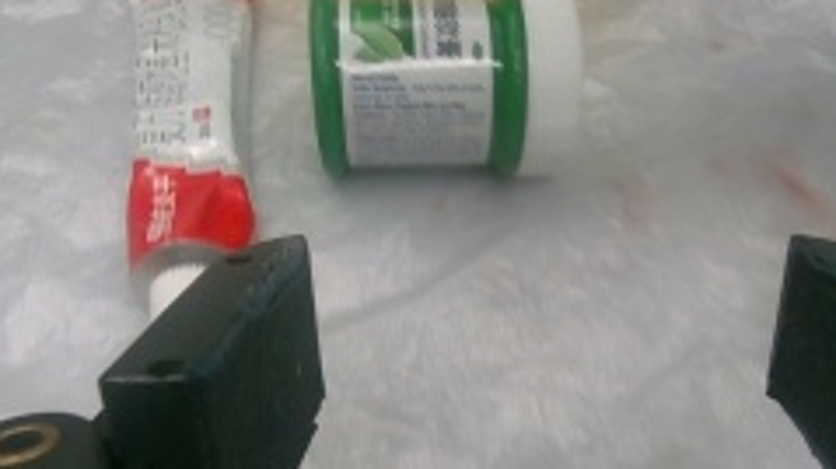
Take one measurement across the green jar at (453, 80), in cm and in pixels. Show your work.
Actual size ≈ 5.4 cm
Edge pixels: (313, 80), (578, 80)
Size in pixels = 578 − 313 = 265 px
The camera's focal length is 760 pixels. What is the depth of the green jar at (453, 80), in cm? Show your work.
Depth = focal length × actual size / size in pixels = 760 × 5.4 / 265 = 15.5 cm
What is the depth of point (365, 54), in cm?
15.0
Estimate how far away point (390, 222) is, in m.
0.17
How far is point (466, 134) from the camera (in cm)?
16.0
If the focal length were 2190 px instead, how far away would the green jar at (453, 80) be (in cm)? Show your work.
Depth = focal length × actual size / size in pixels = 2190 × 5.4 / 265 = 44.6 cm
